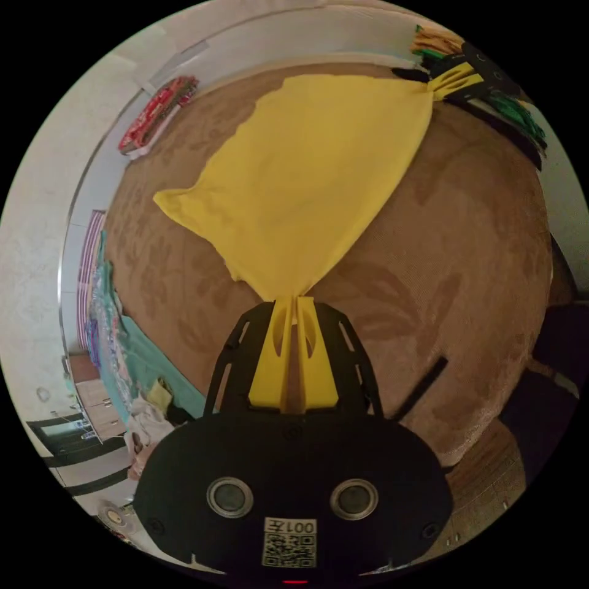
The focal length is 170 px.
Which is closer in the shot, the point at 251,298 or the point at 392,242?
the point at 392,242

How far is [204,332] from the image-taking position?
0.973ft

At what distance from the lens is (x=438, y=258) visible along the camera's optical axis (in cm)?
16.9

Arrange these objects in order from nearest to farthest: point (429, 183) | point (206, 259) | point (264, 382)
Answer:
1. point (264, 382)
2. point (429, 183)
3. point (206, 259)

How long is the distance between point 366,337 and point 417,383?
97 mm

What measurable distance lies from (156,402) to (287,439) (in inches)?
20.51

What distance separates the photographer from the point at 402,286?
0.607 feet

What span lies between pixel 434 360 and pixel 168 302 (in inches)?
20.07

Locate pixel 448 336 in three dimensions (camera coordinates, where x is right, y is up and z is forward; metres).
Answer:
(0.191, -0.046, 0.164)

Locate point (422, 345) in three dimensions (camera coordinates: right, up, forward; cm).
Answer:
(15.5, -5.6, 17.6)

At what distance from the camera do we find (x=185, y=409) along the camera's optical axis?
32.4cm

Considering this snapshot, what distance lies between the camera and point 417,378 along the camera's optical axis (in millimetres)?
177

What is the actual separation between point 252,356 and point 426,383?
0.23 metres

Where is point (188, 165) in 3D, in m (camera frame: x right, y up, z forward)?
(-0.302, 0.372, 0.333)

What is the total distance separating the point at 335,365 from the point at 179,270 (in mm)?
385

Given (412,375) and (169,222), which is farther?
(169,222)

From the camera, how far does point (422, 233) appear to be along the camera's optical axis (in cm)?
17.4

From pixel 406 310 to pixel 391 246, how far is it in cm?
7.9

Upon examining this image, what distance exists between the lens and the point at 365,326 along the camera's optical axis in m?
0.20

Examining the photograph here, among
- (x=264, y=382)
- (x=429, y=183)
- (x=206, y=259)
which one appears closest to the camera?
(x=264, y=382)

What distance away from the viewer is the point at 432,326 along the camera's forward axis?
17.3 cm

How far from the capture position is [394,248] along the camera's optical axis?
7.38 inches

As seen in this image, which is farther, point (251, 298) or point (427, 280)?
point (251, 298)
